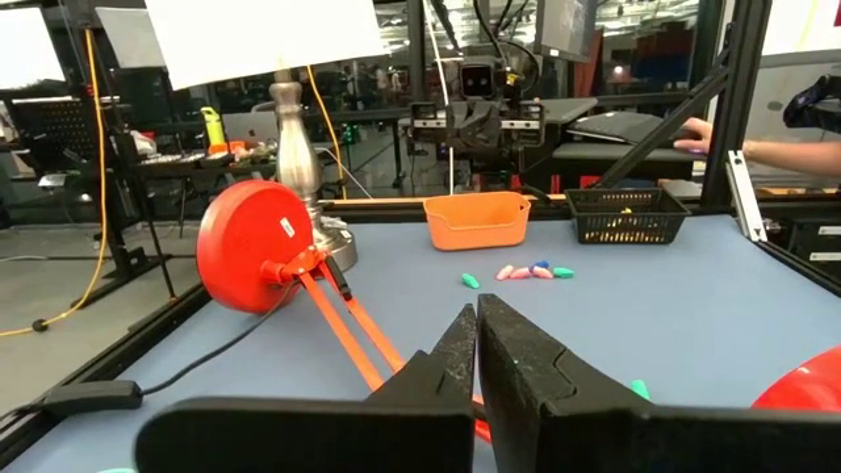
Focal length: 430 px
The physical width of the orange basket at x=482, y=216 comes out to 14.3 centimetres.
The orange basket at x=482, y=216 has a depth from the camera of 70.2 centimetres.
